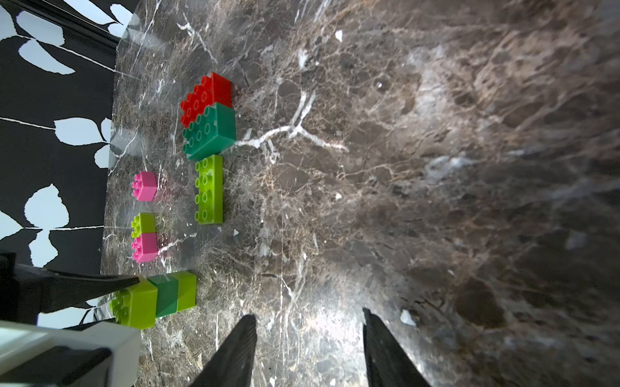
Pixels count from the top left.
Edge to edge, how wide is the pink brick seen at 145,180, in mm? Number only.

40

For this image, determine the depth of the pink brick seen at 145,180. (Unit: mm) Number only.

334

